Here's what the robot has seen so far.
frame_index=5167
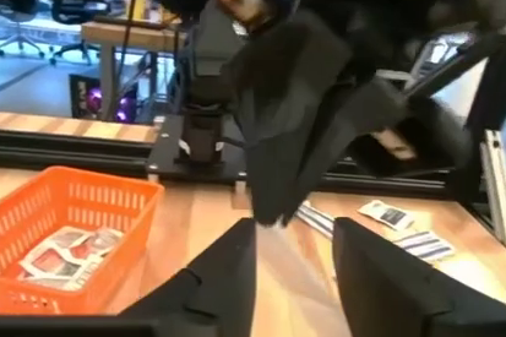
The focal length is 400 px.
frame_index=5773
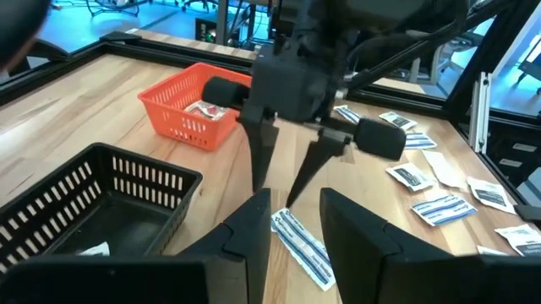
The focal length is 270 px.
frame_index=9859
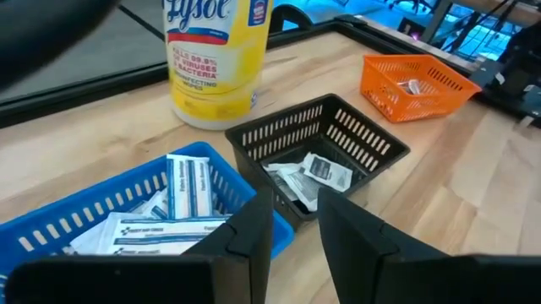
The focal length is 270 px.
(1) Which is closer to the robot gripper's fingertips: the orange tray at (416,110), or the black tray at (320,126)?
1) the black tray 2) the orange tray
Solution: 1)
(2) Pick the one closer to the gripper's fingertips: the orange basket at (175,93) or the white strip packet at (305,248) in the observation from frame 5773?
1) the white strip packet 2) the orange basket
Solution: 1)
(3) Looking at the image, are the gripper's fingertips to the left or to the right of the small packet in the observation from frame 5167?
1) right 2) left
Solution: 2)
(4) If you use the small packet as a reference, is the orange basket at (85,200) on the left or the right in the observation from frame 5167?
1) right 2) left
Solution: 2)
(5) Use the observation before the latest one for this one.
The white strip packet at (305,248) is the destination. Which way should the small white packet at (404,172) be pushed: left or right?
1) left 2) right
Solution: 1)
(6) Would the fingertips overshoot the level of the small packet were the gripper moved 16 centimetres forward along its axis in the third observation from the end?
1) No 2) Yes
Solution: 1)
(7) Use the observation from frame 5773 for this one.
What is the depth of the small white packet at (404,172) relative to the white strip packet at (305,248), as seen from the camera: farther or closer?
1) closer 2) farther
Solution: 2)
